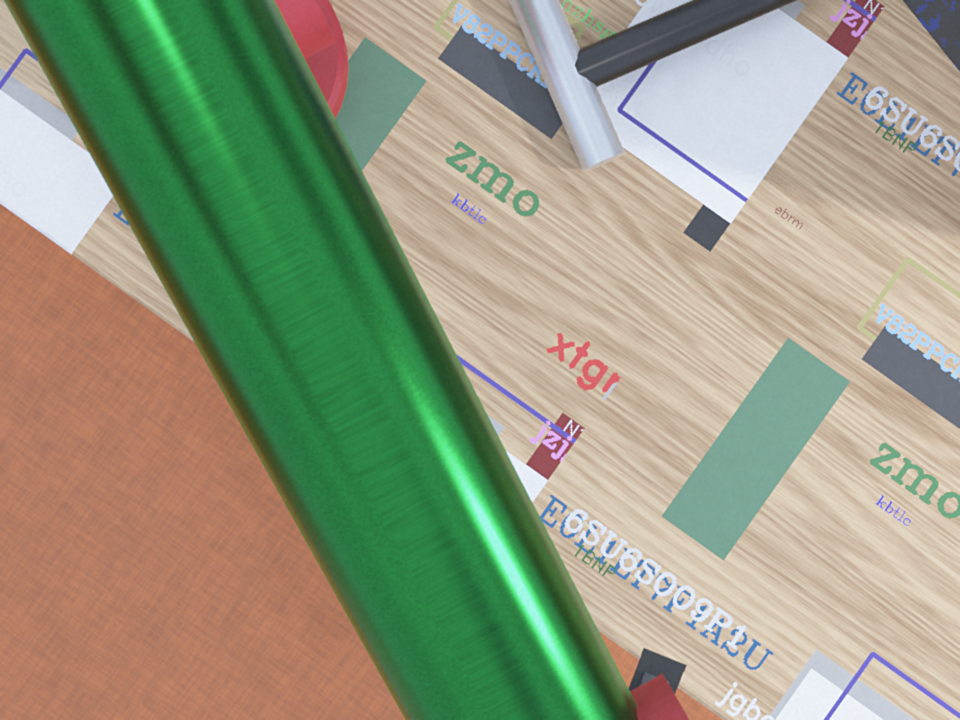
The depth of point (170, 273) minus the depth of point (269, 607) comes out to -134 cm.
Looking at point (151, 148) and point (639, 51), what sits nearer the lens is point (151, 148).
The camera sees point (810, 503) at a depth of 111 cm.
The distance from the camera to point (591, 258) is 111 cm.
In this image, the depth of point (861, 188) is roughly 111 cm.
